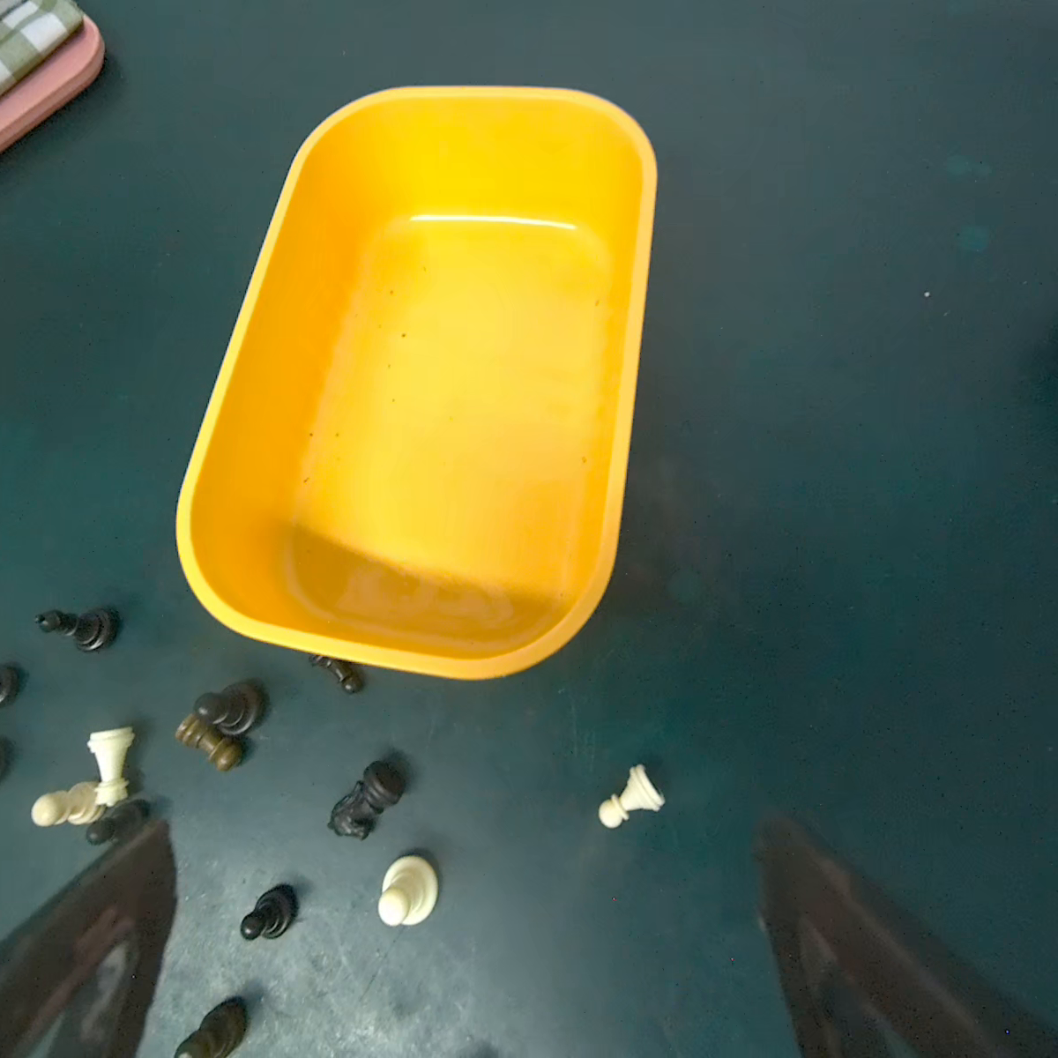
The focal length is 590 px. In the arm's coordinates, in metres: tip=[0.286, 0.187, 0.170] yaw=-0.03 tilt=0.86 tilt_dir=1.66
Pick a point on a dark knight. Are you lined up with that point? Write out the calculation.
Dark knight: pixel (367, 798)
Spot straight below the gripper: (503, 814)
Offset right in the picture ≈ -0.054 m
Offset up in the picture ≈ 0.005 m
Picture right, in the arm's axes = (cos(yaw), sin(yaw)) = (cos(-0.03), sin(-0.03)) = (1.000, -0.030)
Picture up, in the arm's axes = (-sin(yaw), cos(yaw)) = (0.030, 1.000)
Move = offset right × picture right + offset up × picture up = -0.054 × (1.000, -0.030) + 0.005 × (0.030, 1.000) = (-0.054, 0.007) m
Goal = tip + move = (0.286, 0.187) + (-0.054, 0.007) = (0.232, 0.194) m
Length of the move = √((-0.054)² + 0.007²) = 0.054 m
Lined up (within 0.02 m)? 0.054 ≥ 0.02, so no
